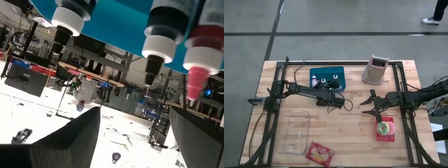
[request] In this picture, how far from the camera is the bottles at x=163, y=32?
[reply] 117 mm.
[request] Tell me the up/down offset of the bottles at x=163, y=32 relative to the end effector's line of sight in the wrist image.
[reply] Up 54 mm.
[request] The bottles at x=163, y=32 — left of the gripper or not? (Y/N)
[reply] N.
